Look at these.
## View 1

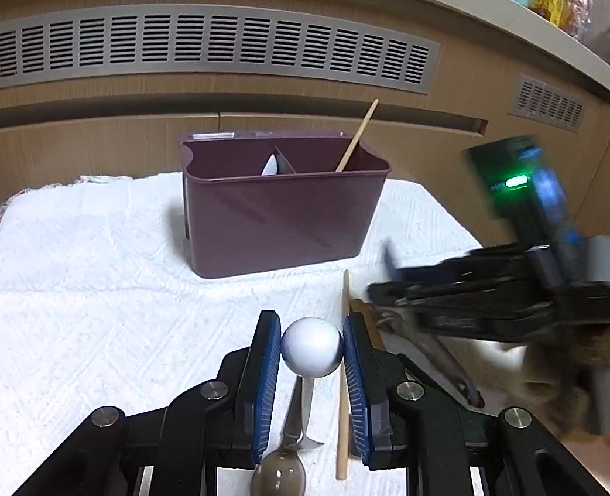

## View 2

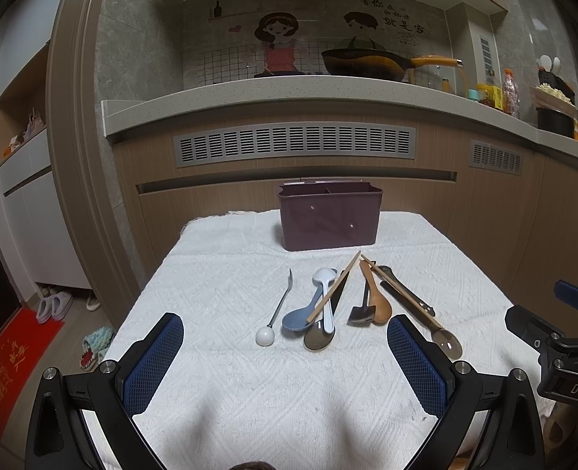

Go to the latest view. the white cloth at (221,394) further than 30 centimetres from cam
No.
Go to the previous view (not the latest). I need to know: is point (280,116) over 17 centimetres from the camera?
Yes.
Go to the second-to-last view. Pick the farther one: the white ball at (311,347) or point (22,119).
point (22,119)
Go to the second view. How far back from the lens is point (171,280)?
The camera is 36.1 centimetres from point (171,280).
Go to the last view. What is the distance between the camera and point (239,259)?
That's 41.5 centimetres.
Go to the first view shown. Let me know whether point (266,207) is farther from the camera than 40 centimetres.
No.
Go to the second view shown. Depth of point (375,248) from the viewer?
Maybe 42.7 centimetres.
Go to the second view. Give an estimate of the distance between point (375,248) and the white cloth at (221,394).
Best guess: 35.2 centimetres.
